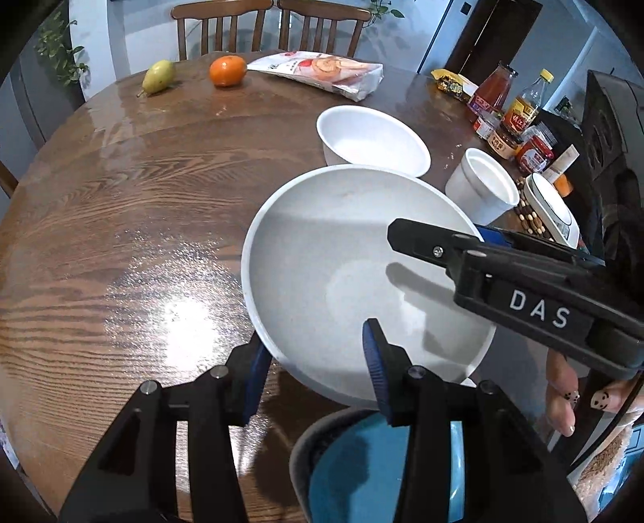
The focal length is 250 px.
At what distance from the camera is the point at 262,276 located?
0.389ft

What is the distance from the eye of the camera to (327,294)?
6.15 inches

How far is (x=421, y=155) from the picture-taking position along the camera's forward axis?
0.220 m

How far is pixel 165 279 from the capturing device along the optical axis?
16.0cm

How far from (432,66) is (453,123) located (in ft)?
10.643

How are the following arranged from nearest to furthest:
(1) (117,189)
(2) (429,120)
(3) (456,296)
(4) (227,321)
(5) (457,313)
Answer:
(3) (456,296)
(5) (457,313)
(4) (227,321)
(1) (117,189)
(2) (429,120)

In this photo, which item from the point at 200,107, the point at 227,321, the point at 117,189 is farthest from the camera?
the point at 200,107

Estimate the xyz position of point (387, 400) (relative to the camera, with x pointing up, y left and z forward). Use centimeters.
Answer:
(-4.5, -2.1, 7.0)

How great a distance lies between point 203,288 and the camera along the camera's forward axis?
0.165 metres

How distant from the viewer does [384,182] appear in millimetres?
153

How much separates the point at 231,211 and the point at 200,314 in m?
0.091

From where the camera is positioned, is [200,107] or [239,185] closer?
[239,185]

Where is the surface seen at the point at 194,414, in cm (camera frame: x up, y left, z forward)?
(-4.5, 3.8, 5.5)

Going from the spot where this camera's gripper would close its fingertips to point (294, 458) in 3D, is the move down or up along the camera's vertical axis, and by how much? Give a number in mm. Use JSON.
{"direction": "down", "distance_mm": 78}

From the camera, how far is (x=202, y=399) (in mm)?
61

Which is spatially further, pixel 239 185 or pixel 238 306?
pixel 239 185

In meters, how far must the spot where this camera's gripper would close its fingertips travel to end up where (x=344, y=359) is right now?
0.025

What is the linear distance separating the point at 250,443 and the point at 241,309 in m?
0.095

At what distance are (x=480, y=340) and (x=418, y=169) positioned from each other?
16.8 centimetres

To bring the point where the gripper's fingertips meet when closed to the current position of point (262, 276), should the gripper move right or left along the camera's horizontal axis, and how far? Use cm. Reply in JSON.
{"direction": "left", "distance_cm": 3.0}

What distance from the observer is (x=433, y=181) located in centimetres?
27.3

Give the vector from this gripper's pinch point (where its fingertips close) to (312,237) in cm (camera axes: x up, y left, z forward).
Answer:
(5.0, 0.7, 2.2)

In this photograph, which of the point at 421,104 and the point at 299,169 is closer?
the point at 299,169

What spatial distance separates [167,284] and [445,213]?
203mm

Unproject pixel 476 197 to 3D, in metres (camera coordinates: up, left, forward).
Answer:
(0.067, -0.158, 0.212)

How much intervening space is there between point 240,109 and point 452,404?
35.9cm

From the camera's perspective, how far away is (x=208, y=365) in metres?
0.142
